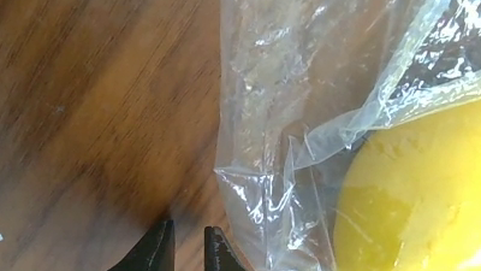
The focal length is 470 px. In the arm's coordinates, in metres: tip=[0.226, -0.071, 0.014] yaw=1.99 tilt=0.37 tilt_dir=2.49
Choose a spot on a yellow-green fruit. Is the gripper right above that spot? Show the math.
Yellow-green fruit: at (464, 216)
Going straight down, the gripper lands at: (183, 221)
Error right in the image ≈ 0.062 m
Error up in the image ≈ 0.026 m
Image right, in the arm's axes = (cos(yaw), sin(yaw)) = (cos(1.99), sin(1.99)) = (-0.407, 0.913)
Image up, in the arm's axes = (-sin(yaw), cos(yaw)) = (-0.913, -0.407)
Move = error right · image right + error up · image up = 0.062 · (-0.407, 0.913) + 0.026 · (-0.913, -0.407) = (-0.049, 0.046) m
Goal = tip + move = (0.226, -0.071) + (-0.049, 0.046) = (0.177, -0.025) m
Length of the move = √((-0.049)² + 0.046²) = 0.067 m
Lined up (within 0.02 m)? 0.067 ≥ 0.02, so no
